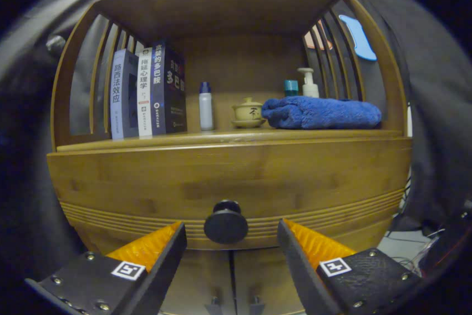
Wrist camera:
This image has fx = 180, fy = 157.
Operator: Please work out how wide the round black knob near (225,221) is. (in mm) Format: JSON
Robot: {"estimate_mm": 37}
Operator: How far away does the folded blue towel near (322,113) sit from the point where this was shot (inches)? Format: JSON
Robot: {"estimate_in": 8.5}
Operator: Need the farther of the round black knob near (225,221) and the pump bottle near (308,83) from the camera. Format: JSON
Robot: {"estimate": "pump bottle"}
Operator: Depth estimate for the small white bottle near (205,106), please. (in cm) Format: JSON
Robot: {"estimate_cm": 42.5}
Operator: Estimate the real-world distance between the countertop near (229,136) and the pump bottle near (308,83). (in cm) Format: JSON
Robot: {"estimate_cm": 38.7}
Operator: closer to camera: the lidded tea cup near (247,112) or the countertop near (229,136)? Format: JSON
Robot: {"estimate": "countertop"}
